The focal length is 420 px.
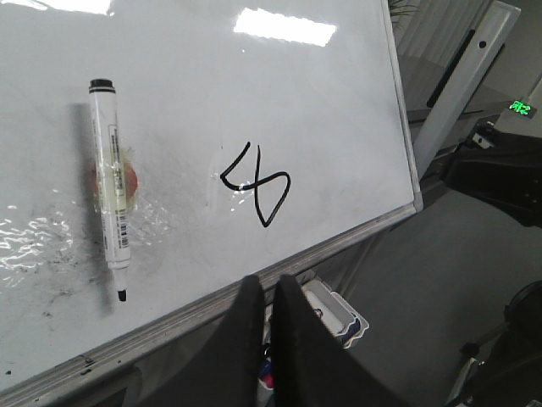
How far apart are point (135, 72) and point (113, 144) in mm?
69

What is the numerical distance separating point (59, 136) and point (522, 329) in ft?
1.544

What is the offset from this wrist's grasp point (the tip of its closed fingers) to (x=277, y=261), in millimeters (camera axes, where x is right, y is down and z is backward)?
(6, 39, -287)

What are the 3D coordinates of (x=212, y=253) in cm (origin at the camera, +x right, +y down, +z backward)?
(-4.9, 5.5, -34.3)

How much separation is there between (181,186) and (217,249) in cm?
6.2

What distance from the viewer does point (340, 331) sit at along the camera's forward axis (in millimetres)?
608

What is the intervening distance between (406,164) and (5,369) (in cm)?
56.7

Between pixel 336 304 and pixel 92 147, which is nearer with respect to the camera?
pixel 92 147

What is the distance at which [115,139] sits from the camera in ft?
0.859

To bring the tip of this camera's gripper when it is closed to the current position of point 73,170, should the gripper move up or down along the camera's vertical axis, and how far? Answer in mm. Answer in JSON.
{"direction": "up", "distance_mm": 43}

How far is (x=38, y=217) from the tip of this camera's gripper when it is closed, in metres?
0.188

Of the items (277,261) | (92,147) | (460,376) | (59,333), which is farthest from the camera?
(460,376)

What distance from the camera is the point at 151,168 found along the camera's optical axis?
0.306 m

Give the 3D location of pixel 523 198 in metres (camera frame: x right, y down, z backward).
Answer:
(0.180, 0.009, -0.302)

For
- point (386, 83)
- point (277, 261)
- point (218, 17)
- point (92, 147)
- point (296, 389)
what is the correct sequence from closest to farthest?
point (296, 389)
point (92, 147)
point (218, 17)
point (277, 261)
point (386, 83)

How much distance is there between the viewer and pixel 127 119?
0.295m

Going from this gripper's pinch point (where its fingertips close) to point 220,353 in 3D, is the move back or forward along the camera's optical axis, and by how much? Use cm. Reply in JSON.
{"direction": "back", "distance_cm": 4.2}

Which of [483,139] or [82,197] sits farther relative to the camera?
[483,139]

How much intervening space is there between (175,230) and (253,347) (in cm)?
25.1

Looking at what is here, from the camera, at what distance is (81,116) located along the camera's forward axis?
10.64 inches

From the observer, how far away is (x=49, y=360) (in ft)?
0.792

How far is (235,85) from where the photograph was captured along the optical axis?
1.243 ft

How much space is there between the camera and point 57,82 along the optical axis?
0.852 ft

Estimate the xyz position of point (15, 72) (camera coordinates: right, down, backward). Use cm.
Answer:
(-14.7, -6.5, -24.2)

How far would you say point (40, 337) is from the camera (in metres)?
0.240

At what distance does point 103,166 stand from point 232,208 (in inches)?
5.17

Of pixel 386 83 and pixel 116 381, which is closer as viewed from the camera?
pixel 116 381
